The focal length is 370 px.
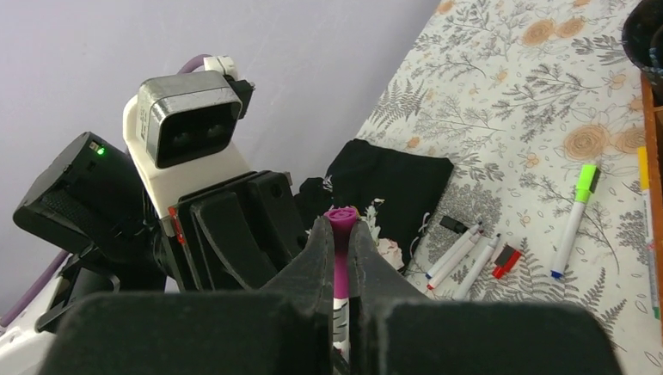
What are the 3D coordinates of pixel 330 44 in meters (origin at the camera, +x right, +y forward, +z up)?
(-0.001, 0.658, 0.253)

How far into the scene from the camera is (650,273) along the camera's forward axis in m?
0.266

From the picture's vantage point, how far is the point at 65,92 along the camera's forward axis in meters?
0.530

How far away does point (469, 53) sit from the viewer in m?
0.534

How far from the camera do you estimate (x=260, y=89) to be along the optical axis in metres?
0.637

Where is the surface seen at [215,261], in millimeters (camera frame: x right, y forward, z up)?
(-58, 190, -37)

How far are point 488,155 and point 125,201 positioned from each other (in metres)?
0.374

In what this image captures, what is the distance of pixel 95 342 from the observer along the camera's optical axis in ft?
0.108

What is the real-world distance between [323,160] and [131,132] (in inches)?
21.76

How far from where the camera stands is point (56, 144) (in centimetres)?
54.6

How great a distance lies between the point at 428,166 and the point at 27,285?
24.98 inches

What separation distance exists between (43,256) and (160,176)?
21.45 inches

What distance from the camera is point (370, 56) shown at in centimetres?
69.6

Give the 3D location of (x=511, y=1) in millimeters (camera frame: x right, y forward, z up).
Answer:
(256, 516, 265)

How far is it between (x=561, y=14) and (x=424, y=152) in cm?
23.5

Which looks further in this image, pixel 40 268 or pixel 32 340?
pixel 40 268

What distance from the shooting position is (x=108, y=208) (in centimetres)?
22.9

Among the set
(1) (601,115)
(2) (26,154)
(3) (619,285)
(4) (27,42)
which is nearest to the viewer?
(3) (619,285)

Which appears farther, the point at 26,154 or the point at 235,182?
the point at 26,154

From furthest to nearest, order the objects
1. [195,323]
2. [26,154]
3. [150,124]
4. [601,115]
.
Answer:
1. [26,154]
2. [601,115]
3. [150,124]
4. [195,323]

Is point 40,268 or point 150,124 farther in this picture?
point 40,268

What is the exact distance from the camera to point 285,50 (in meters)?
0.631

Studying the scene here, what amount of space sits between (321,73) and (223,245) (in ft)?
1.777
